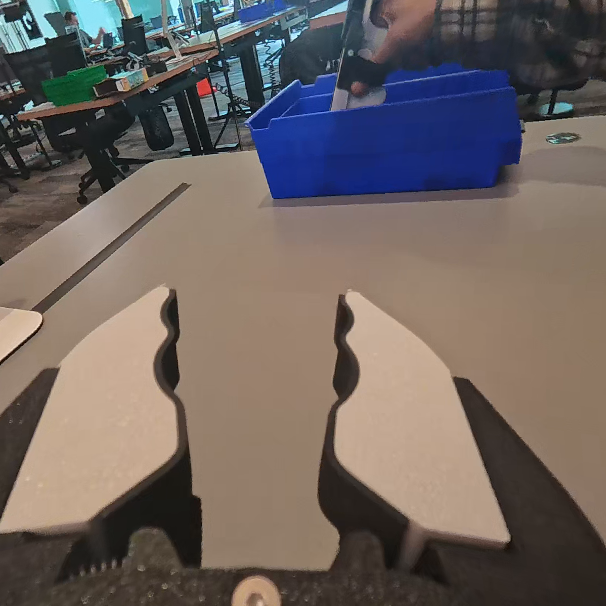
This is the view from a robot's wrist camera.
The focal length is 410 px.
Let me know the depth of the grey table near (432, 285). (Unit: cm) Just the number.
35.8
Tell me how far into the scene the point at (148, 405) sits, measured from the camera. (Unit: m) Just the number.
0.077
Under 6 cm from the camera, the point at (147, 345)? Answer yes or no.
no
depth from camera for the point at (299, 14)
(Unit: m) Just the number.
4.109
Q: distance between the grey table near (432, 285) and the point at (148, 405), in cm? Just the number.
31.4
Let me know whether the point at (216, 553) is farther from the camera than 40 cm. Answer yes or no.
no
